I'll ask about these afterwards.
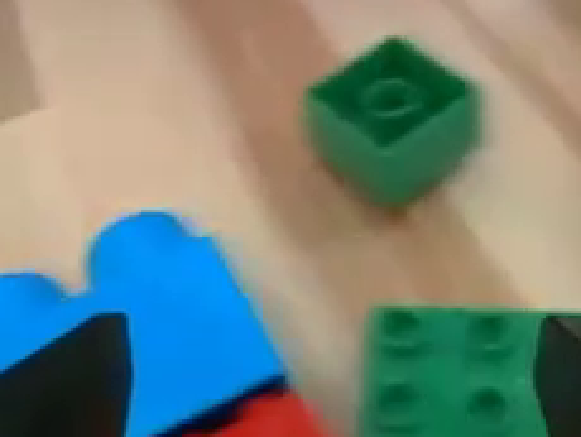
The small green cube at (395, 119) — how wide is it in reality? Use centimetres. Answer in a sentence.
For the small green cube at (395, 119), the width is 3.7 cm.
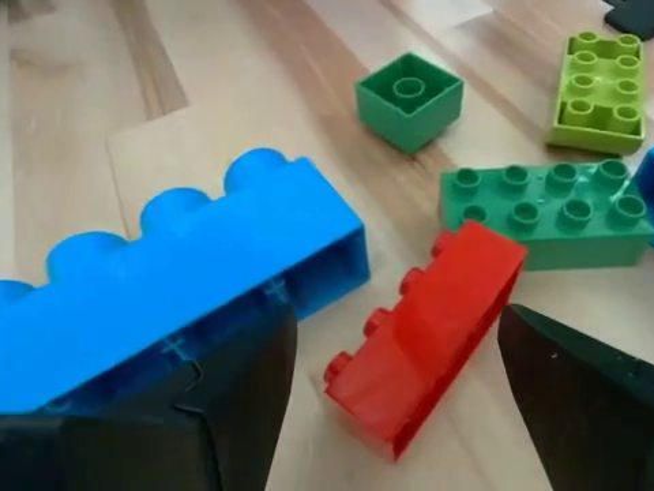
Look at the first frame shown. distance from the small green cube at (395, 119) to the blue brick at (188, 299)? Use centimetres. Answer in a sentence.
Measured point to point, the small green cube at (395, 119) and the blue brick at (188, 299) are 7.3 cm apart.
